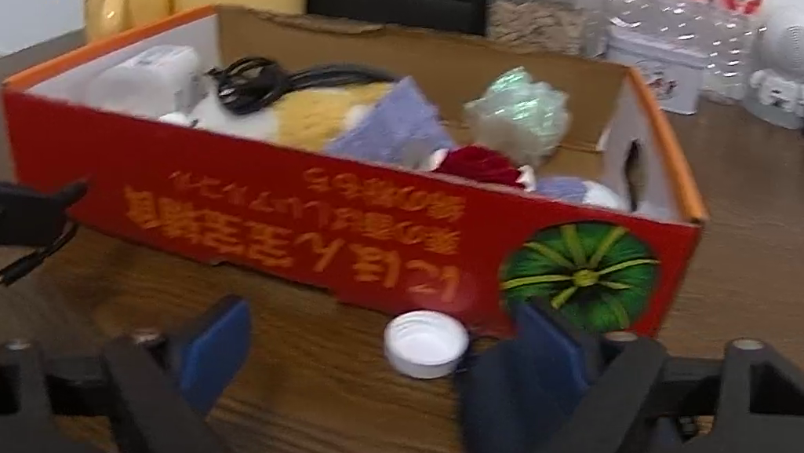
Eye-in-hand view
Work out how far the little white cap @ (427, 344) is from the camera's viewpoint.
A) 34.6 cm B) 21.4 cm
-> B
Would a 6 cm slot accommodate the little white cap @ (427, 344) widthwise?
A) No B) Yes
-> B
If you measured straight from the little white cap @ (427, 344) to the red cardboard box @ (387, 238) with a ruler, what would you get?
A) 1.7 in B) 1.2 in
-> A
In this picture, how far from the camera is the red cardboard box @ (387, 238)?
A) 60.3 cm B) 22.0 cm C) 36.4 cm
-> B
